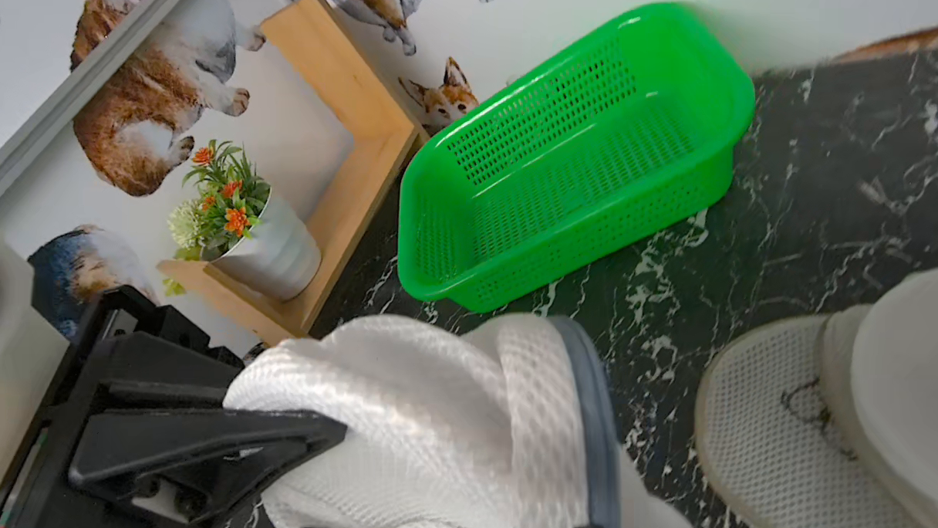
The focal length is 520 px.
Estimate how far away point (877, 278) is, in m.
0.396
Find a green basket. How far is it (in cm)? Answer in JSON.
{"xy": [589, 157], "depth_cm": 64.9}
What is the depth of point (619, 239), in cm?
52.3
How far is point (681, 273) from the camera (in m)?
0.490
